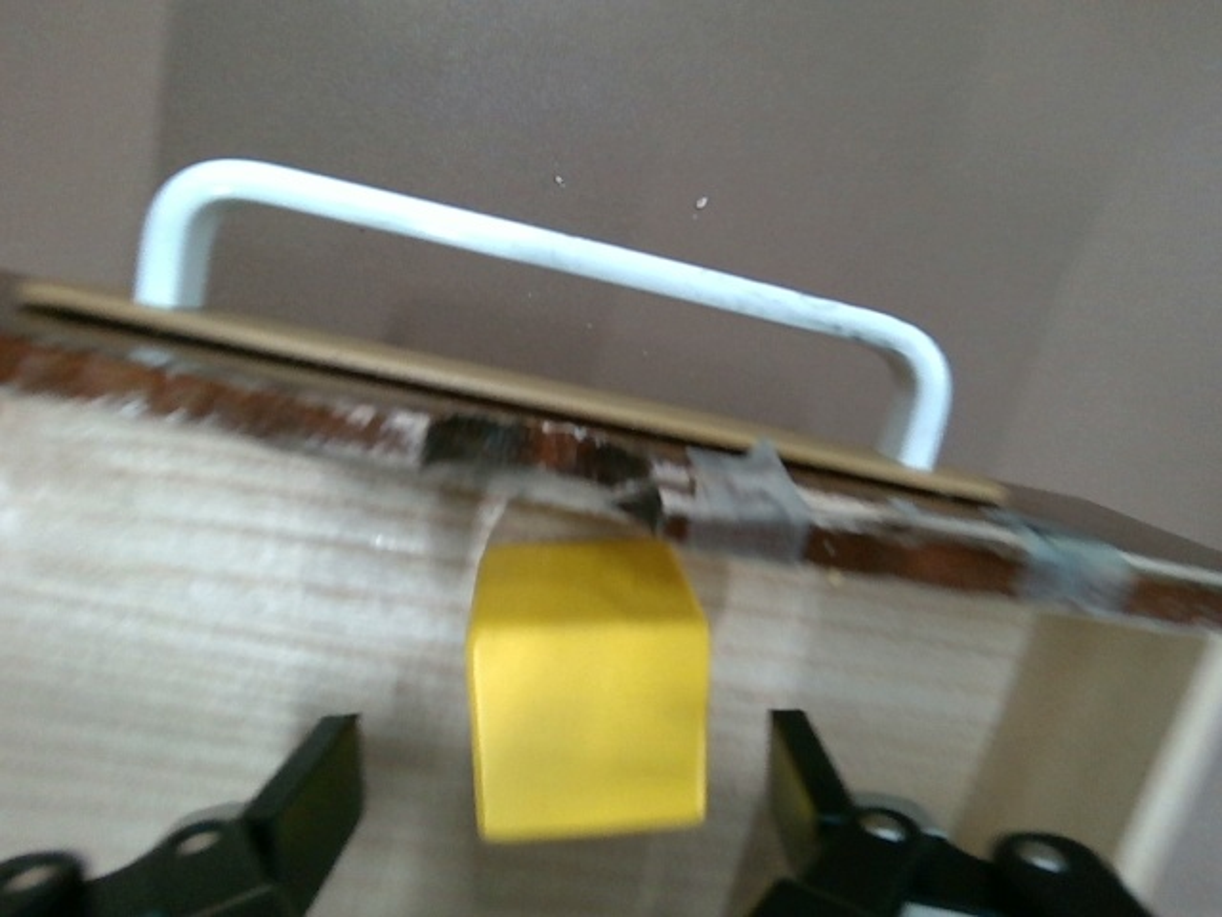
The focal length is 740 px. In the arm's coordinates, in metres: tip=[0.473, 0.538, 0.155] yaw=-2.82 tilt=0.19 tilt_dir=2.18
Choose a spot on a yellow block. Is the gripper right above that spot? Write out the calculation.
Yellow block: at (587, 640)
Spot straight below the gripper: (567, 730)
Gap right in the picture: about 0.004 m
Gap up in the picture: about 0.039 m
Picture right, in the arm's axes = (cos(yaw), sin(yaw)) = (cos(-2.82), sin(-2.82)) = (-0.949, -0.316)
Picture up, in the arm's axes = (-sin(yaw), cos(yaw)) = (0.316, -0.949)
Move = gap right * picture right + gap up * picture up = 0.004 * (-0.949, -0.316) + 0.039 * (0.316, -0.949) = (0.009, -0.038) m
Target = tip + move = (0.473, 0.538) + (0.009, -0.038) = (0.482, 0.500) m
Length of the move = sqrt(0.009^2 + (-0.038)^2) = 0.039 m
Lined up (within 0.02 m)? 0.039 >= 0.02, so no
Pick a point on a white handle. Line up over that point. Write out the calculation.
White handle: at (188, 205)
Spot straight below the gripper: (567, 730)
Gap right in the picture: about -0.065 m
Gap up in the picture: about 0.111 m
Picture right, in the arm's axes = (cos(yaw), sin(yaw)) = (cos(-2.82), sin(-2.82)) = (-0.949, -0.316)
Picture up, in the arm's axes = (-sin(yaw), cos(yaw)) = (0.316, -0.949)
Move = gap right * picture right + gap up * picture up = -0.065 * (-0.949, -0.316) + 0.111 * (0.316, -0.949) = (0.097, -0.085) m
Target = tip + move = (0.473, 0.538) + (0.097, -0.085) = (0.570, 0.453) m
Length of the move = sqrt(0.097^2 + (-0.085)^2) = 0.129 m
Lined up before moving (within 0.02 m)? 0.129 >= 0.02, so no
